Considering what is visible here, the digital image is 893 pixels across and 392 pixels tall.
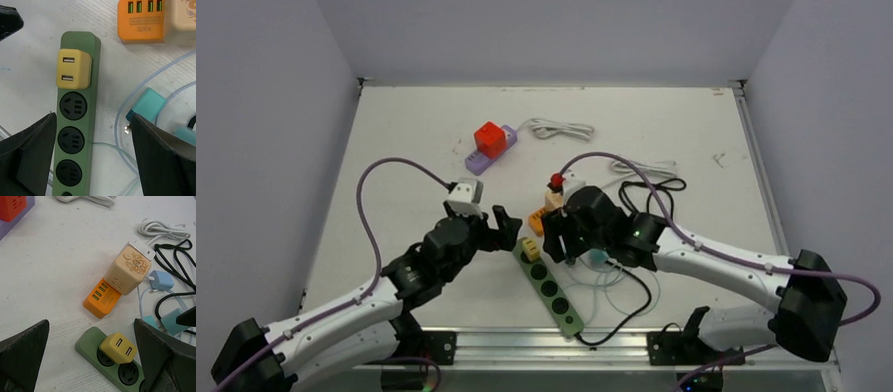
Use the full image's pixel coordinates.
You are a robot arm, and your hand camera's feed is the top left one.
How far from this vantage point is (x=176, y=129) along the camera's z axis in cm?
25.0

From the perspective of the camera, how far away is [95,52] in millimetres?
237

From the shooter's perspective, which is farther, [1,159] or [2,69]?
[2,69]

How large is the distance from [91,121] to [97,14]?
142 millimetres

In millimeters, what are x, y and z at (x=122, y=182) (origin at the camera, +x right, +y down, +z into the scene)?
(35, 118, 274)

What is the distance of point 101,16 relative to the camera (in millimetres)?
255

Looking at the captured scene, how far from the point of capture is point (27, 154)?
88 millimetres

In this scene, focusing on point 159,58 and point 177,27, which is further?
point 159,58

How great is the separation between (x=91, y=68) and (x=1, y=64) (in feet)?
0.52

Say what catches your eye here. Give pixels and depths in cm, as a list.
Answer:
- green power strip [73,140]: 24.8 cm
- yellow plug [73,68]: 19.2 cm

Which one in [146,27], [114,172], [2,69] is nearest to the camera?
[146,27]

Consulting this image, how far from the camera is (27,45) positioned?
0.931 feet

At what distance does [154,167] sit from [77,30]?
0.22 meters

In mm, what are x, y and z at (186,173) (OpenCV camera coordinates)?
(28, 24, 61)

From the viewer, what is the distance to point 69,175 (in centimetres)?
25.5

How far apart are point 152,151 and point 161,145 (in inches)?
0.42

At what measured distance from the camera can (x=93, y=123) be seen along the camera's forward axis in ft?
0.88

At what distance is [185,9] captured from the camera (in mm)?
150
